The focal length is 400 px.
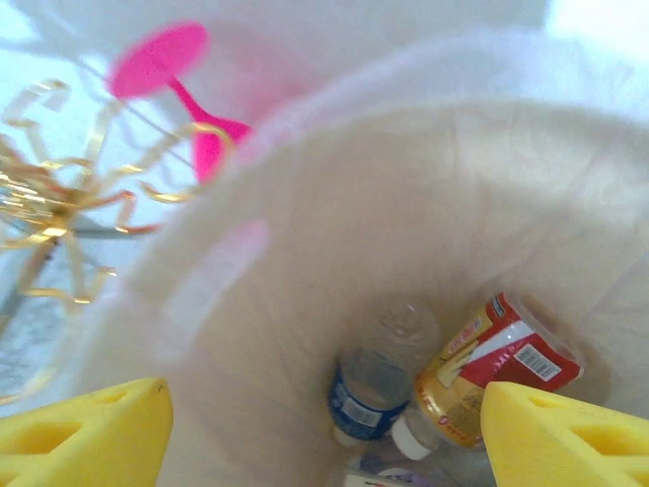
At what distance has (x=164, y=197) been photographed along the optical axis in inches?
21.32

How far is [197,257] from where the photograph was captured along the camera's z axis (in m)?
0.188

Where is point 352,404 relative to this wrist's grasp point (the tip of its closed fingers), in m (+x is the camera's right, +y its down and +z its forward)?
(0.022, 0.090, 0.226)

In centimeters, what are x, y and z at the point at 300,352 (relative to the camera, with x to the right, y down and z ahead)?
(-1.8, 8.0, 30.3)

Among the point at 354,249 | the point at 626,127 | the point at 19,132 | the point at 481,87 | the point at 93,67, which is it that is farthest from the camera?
the point at 19,132

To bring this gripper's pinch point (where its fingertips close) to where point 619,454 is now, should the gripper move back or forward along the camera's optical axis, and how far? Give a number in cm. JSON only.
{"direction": "back", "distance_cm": 2.4}

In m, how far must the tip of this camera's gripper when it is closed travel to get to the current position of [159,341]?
0.118

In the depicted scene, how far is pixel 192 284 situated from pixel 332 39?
0.681ft

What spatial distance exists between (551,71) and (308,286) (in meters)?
0.171

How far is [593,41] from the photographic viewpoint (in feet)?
0.482

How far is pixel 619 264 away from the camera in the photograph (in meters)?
0.181

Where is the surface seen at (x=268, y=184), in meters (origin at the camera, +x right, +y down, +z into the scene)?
(-0.027, -0.030, 0.193)

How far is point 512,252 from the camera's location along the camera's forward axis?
23.6 cm

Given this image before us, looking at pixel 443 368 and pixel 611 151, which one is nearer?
pixel 611 151

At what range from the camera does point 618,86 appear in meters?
0.142

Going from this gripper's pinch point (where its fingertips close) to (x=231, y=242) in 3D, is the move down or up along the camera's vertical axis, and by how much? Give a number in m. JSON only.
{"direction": "up", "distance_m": 0.038}

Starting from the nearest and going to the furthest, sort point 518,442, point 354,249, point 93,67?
point 518,442, point 354,249, point 93,67

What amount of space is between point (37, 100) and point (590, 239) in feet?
1.665

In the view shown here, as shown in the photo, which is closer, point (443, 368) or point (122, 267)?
point (122, 267)

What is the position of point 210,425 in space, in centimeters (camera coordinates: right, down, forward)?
(-6.4, 10.1, 22.3)

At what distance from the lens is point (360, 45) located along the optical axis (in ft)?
0.946

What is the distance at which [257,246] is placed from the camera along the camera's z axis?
0.209 m

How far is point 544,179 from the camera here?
181mm

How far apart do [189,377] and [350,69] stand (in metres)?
0.246

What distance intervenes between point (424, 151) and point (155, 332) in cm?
15.2

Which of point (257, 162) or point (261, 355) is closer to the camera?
point (257, 162)

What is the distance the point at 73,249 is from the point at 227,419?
588 millimetres
